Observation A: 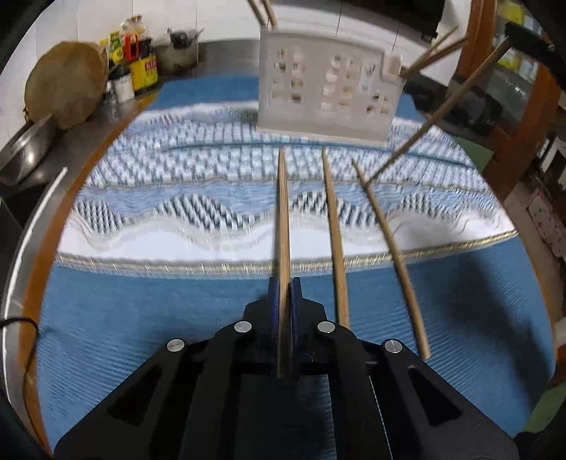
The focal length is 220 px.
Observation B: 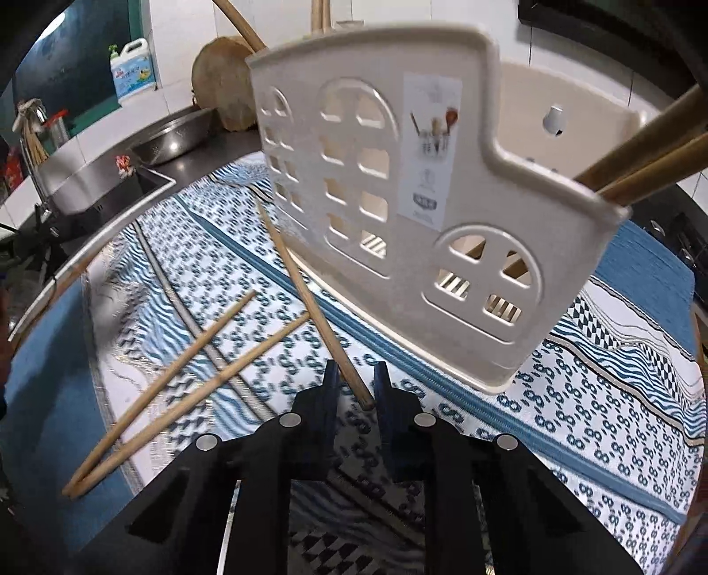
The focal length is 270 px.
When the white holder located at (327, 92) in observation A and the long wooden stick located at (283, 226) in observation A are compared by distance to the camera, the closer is the long wooden stick.
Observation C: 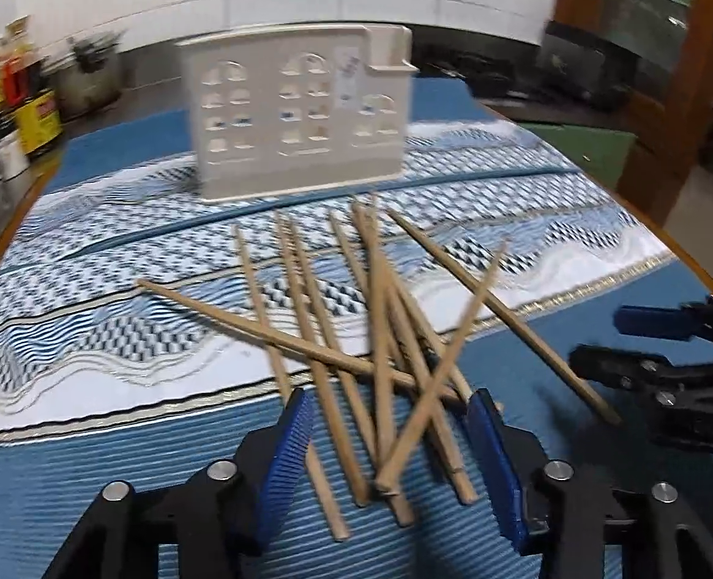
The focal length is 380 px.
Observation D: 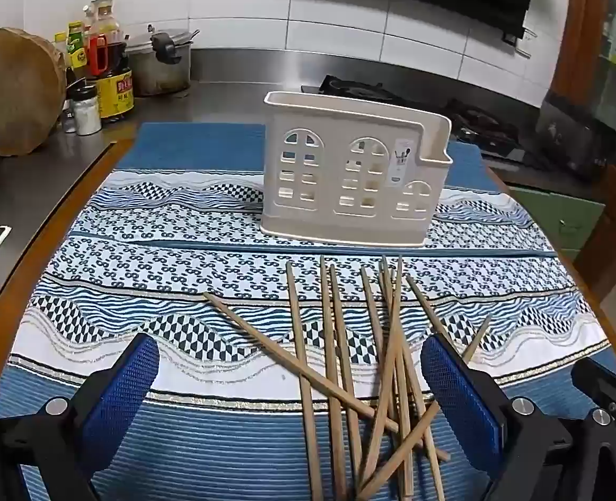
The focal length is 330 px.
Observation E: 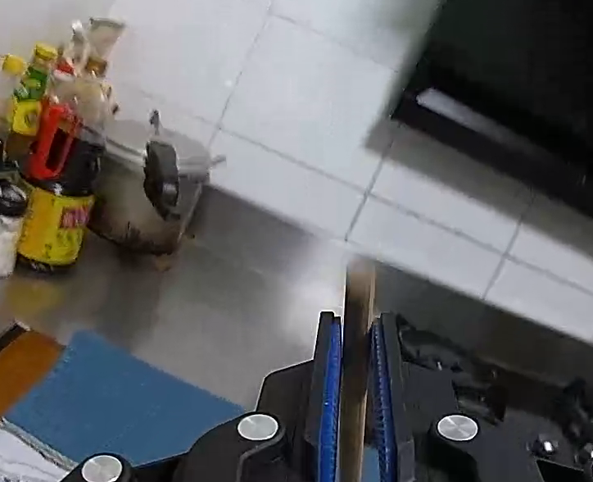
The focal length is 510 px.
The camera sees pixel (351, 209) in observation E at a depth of 1.02 m.
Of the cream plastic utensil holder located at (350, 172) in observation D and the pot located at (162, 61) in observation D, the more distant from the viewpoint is the pot.
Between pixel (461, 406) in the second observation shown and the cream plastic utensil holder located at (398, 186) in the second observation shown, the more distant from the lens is pixel (461, 406) in the second observation shown.
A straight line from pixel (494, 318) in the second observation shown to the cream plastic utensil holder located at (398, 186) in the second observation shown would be 0.06 m long.
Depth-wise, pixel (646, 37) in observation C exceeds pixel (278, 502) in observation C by 0.69 m.
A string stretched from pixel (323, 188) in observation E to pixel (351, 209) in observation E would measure 0.07 m.
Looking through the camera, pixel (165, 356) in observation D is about 0.24 m away.
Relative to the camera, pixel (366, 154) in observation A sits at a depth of 0.27 m.
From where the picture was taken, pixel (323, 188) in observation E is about 1.01 m away.
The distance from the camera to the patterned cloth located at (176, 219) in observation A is 0.18 m.
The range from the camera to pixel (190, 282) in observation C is 0.25 m.
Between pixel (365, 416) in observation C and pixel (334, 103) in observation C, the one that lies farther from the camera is pixel (334, 103) in observation C.
